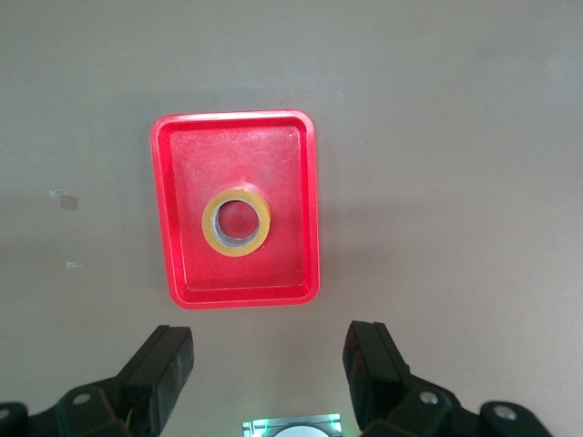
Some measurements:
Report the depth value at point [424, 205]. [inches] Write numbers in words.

Twenty-five inches

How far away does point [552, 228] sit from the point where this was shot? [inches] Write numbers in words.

Twenty-five inches

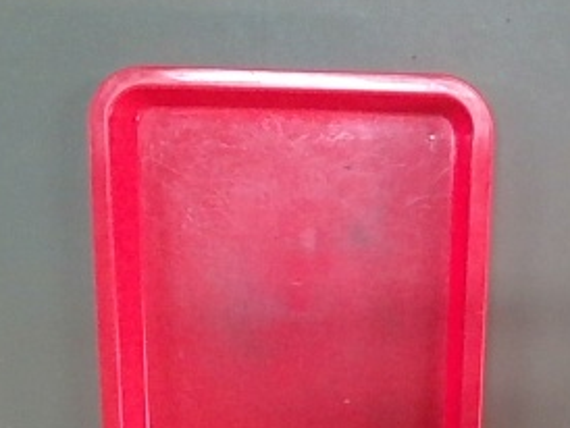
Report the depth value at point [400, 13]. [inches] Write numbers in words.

Twenty-two inches

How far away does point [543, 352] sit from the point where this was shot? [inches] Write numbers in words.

Twenty-two inches

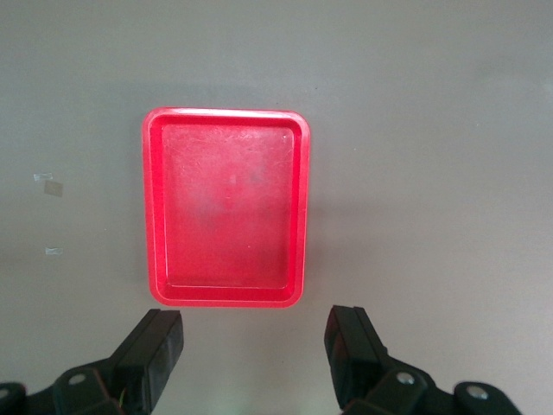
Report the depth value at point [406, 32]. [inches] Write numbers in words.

Twenty-one inches

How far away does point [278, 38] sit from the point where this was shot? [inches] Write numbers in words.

Twenty-one inches

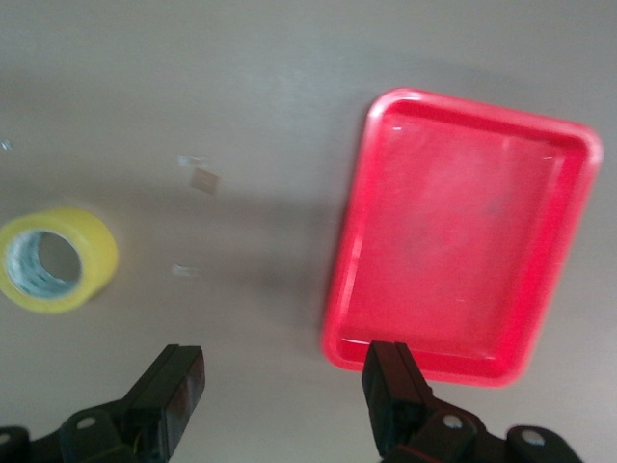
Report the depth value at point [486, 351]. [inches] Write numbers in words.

Twenty inches

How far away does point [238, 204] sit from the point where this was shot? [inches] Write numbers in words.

Seventeen inches

